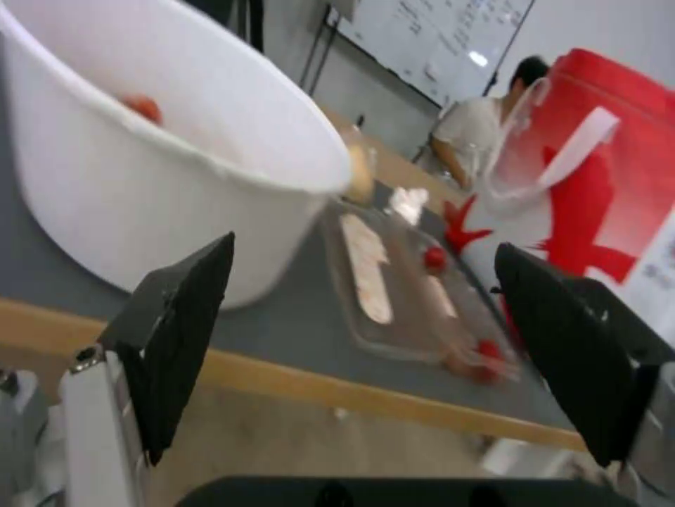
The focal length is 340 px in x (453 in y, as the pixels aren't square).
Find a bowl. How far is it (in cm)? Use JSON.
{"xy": [161, 155], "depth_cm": 16.8}
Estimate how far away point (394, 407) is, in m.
0.294
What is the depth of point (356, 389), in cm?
27.1
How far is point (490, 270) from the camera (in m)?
0.534
